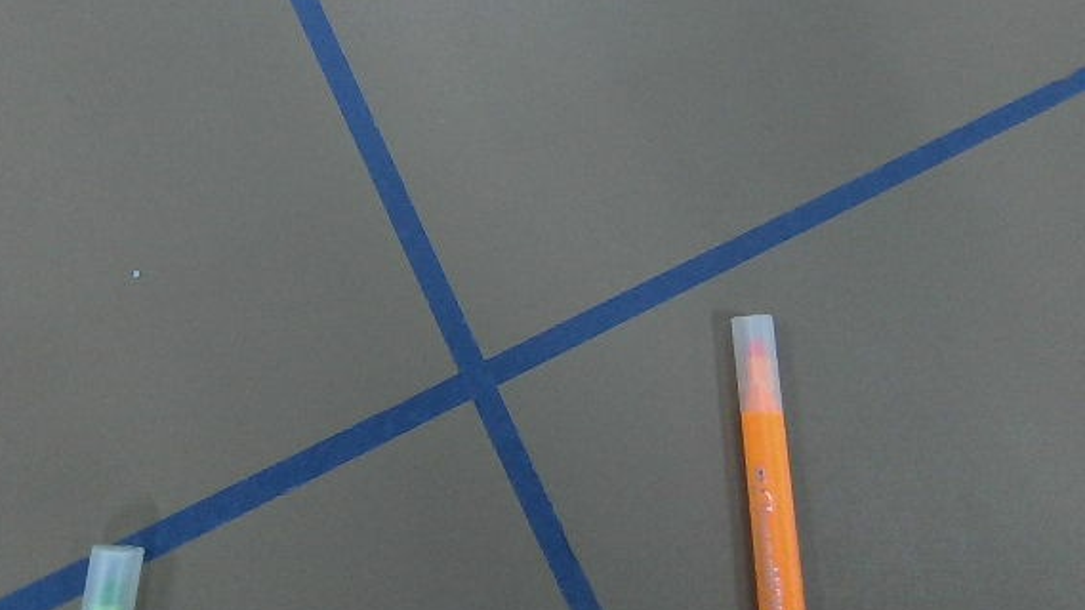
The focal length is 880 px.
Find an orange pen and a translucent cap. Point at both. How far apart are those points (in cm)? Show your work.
Orange pen: at (765, 441), depth ≈ 31.9 cm
Translucent cap: at (107, 607), depth ≈ 26.5 cm
Gap across the image ≈ 21.8 cm
Depth gap = 31.9 − 26.5 = 5.4 cm
Total distance = √(gap across the image² + depth gap²) = √(21.8² + 5.4²) = 22.5 cm
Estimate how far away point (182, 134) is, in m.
0.315
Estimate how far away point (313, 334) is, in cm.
30.8
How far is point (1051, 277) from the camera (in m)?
0.376
